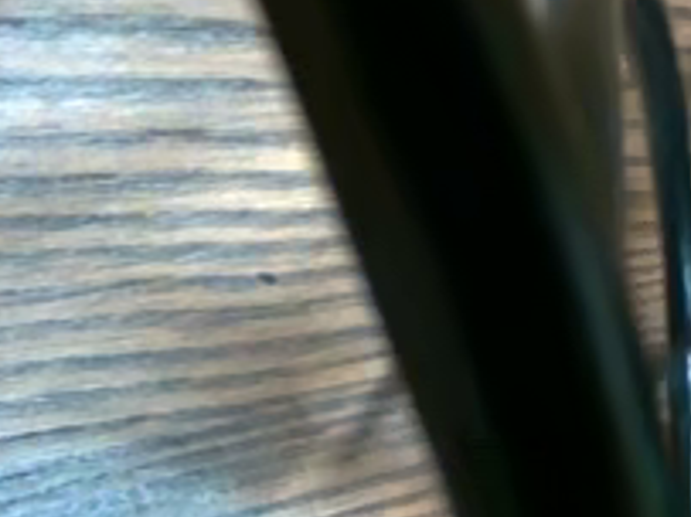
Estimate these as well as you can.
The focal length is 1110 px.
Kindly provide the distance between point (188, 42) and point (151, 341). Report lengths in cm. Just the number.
3.3
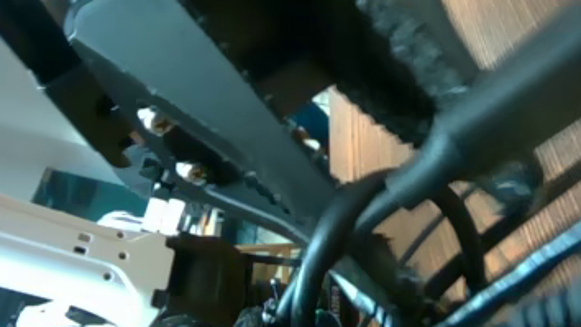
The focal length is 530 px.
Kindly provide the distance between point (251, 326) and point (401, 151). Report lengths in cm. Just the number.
38.0
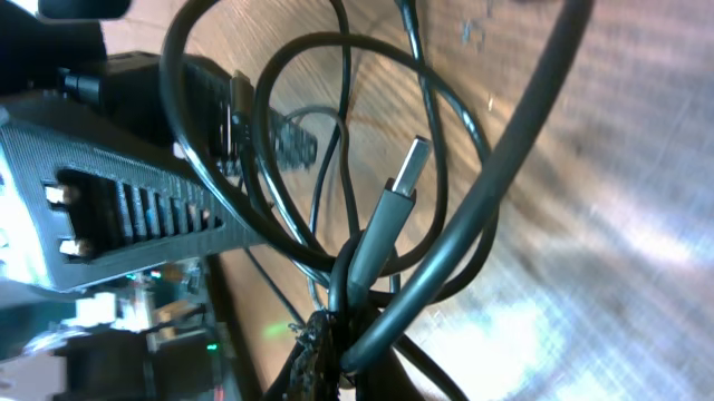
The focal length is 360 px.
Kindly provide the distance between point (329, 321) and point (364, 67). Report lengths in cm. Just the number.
16.2
